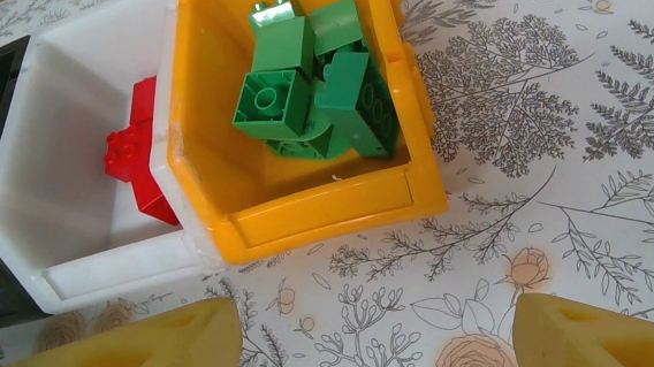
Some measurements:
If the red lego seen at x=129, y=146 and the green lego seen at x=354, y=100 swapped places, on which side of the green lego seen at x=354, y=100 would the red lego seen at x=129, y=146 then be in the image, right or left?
right
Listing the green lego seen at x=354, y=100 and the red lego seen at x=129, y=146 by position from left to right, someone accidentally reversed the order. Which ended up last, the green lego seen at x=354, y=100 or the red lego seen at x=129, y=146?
the red lego
